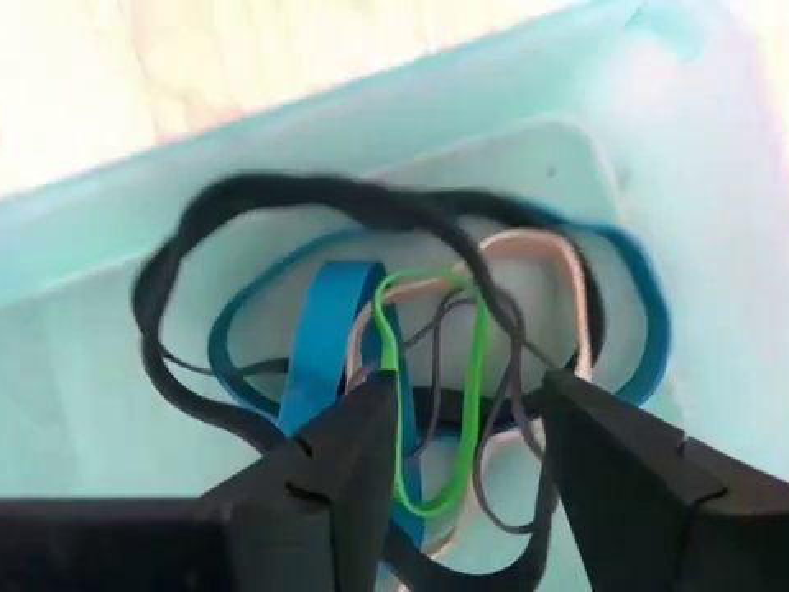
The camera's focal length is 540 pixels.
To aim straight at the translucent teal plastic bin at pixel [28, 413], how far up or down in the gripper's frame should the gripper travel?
Down 1.5 in.
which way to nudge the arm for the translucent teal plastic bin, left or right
Left.
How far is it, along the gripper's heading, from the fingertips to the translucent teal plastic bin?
Approximately 2.0 in.
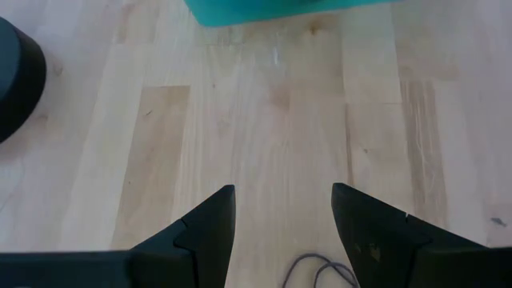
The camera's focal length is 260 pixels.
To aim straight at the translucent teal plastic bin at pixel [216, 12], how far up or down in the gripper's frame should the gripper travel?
Up 3.6 in.
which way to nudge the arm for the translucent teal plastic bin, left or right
Left.
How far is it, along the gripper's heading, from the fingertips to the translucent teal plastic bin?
Approximately 6.9 in.
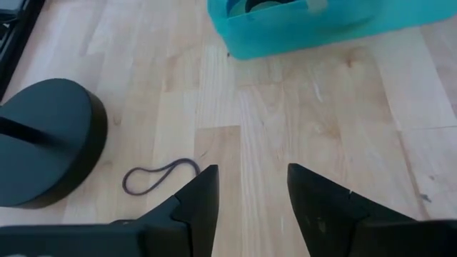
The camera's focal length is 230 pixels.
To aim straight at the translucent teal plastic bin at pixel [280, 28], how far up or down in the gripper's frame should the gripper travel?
Up 2.8 in.
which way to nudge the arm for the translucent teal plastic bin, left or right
Right.
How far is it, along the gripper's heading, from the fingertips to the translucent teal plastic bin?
Approximately 5.6 in.
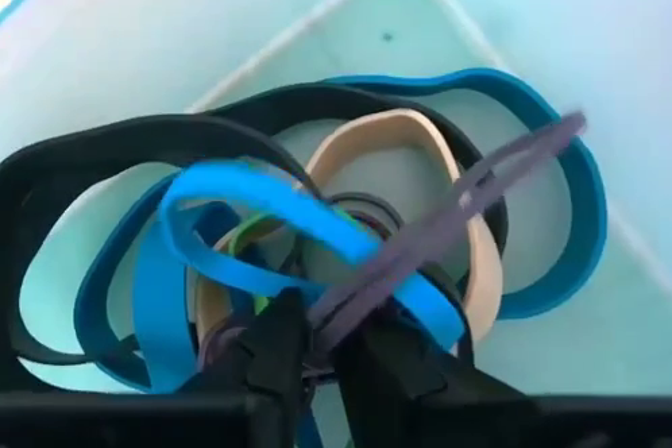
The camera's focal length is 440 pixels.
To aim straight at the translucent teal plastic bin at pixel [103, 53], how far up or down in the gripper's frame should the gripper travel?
Up 2.3 in.
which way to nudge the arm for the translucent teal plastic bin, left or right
Left.
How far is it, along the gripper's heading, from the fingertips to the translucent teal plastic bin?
Approximately 2.3 in.
